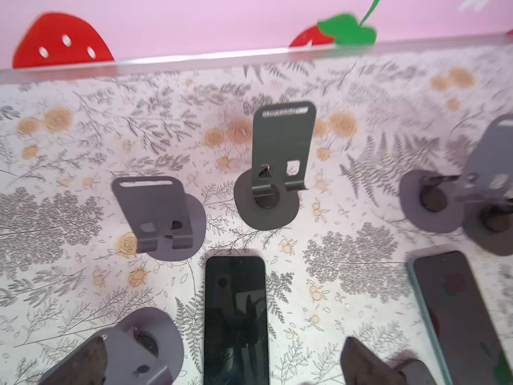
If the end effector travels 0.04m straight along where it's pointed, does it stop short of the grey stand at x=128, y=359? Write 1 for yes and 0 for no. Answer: 1
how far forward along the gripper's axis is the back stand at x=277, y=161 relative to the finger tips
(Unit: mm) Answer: 168mm
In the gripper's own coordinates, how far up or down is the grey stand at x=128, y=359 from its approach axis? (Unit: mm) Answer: 92mm down
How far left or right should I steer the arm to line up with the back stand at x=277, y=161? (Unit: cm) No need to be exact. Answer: 5cm to the right
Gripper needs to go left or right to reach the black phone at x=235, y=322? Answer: Right
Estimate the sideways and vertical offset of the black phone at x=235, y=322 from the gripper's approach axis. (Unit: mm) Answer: 14mm to the right, 136mm down
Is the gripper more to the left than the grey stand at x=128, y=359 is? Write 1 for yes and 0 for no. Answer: 0
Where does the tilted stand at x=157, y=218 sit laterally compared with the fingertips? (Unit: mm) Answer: 62mm to the left
